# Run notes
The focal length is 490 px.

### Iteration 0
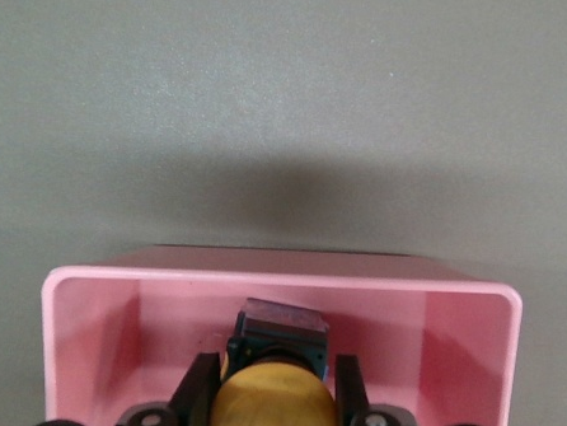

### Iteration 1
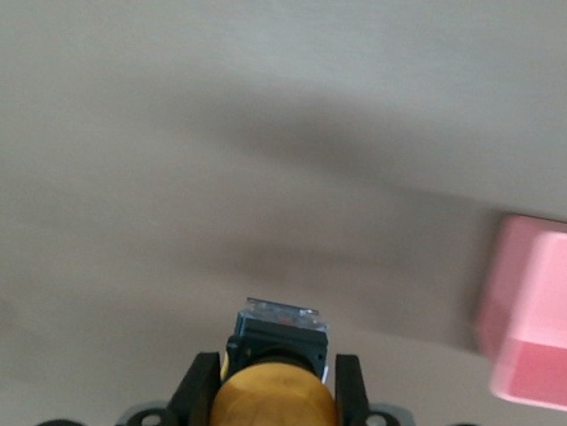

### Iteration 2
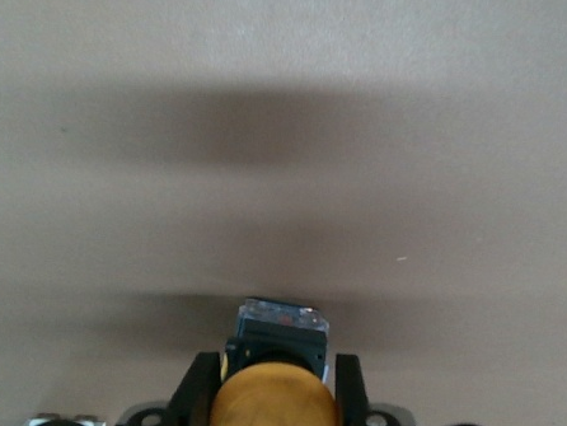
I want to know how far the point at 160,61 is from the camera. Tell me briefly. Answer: Around 0.19 m.
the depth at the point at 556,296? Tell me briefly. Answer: 0.21 m.
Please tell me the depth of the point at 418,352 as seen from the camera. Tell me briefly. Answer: It's about 0.22 m away.
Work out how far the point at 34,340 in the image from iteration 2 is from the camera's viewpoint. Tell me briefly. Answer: Looks like 0.22 m.
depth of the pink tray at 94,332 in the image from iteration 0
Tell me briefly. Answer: I'd estimate 0.17 m.
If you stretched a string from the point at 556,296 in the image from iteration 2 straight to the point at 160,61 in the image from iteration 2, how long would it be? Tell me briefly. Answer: ~0.19 m
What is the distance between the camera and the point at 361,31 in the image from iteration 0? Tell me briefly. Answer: I'd estimate 0.20 m.
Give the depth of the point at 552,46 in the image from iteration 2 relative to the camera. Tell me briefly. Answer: Roughly 0.18 m.
